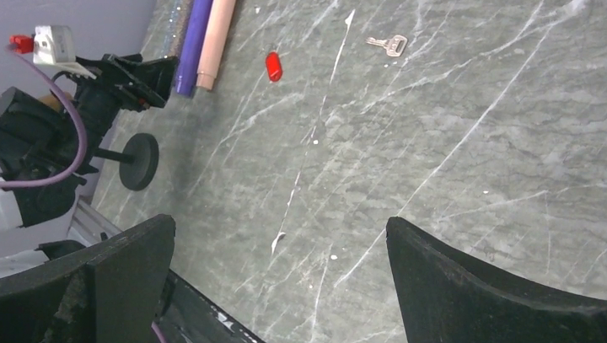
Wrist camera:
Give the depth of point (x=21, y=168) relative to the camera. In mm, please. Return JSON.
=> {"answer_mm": 435}
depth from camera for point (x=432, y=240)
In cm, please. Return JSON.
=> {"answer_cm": 11.4}
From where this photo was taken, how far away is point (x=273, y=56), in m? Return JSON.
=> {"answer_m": 0.530}
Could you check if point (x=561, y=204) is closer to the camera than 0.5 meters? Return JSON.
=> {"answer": true}
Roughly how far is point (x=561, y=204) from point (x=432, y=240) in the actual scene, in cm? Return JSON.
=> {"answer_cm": 26.2}
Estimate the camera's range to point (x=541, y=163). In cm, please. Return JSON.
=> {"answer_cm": 32.2}
